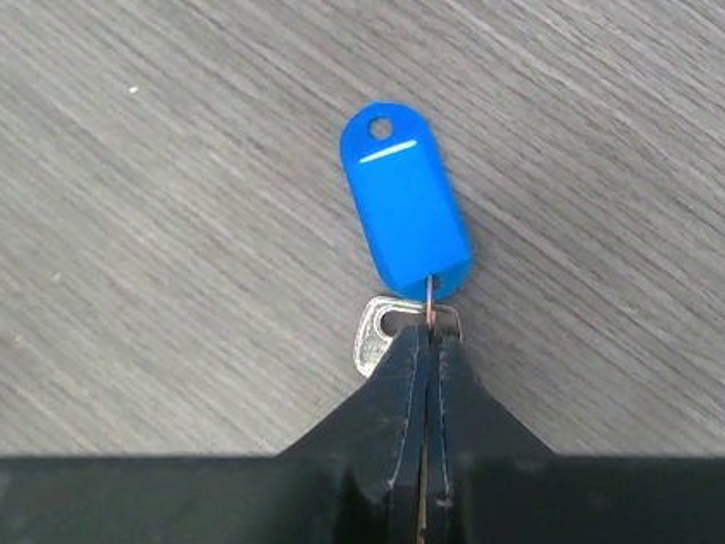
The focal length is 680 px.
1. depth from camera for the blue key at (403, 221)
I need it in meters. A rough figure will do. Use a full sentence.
In camera coordinates, the blue key at (403, 221) has a depth of 0.15 m.
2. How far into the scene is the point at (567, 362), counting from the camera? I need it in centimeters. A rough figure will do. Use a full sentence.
The point at (567, 362) has a depth from the camera of 15 cm.
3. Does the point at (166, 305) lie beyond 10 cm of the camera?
yep
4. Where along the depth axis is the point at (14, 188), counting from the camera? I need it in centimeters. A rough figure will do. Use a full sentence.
The depth of the point at (14, 188) is 17 cm.
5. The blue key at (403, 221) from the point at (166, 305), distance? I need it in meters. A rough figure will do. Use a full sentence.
The actual distance between the blue key at (403, 221) and the point at (166, 305) is close to 0.06 m.
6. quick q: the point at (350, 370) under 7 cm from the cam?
nope
